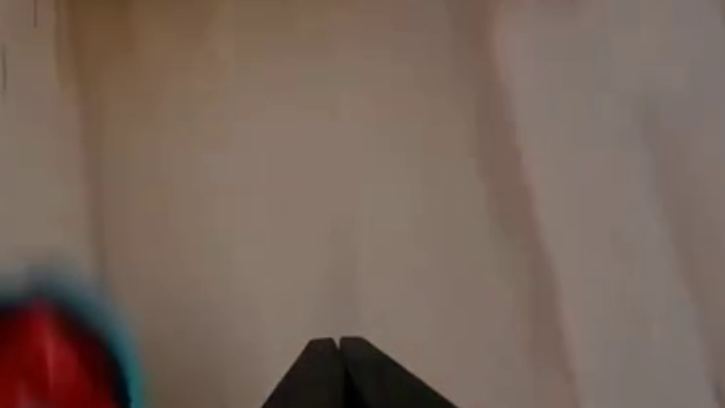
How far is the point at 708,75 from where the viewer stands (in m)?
0.248

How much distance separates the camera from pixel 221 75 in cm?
19.8

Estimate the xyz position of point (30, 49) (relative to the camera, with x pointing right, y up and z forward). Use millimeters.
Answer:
(-101, 47, 184)

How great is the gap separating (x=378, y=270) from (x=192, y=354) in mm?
61

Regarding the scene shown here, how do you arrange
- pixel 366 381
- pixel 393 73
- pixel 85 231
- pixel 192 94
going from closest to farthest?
1. pixel 366 381
2. pixel 85 231
3. pixel 192 94
4. pixel 393 73

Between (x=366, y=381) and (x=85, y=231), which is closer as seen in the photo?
(x=366, y=381)

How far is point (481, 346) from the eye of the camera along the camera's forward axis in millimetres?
195

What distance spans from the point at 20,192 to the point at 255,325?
0.078 m

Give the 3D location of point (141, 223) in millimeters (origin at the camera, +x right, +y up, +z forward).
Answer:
(-64, -6, 178)

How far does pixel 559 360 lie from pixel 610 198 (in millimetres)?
58

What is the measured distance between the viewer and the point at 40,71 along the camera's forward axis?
0.601ft

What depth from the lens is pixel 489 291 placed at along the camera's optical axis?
20.1 centimetres

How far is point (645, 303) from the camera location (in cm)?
21.4

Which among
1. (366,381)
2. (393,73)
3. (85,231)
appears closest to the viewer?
(366,381)

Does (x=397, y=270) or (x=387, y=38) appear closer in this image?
(x=397, y=270)

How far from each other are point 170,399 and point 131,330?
0.022 metres

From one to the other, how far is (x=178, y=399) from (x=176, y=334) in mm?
18

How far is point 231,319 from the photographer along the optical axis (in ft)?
0.581

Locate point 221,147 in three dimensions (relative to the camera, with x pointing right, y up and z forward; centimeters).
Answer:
(-4.3, 1.7, 19.1)

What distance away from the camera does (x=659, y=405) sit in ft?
0.672

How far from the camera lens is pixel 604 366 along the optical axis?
0.668 ft

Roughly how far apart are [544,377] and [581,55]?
11.2 centimetres
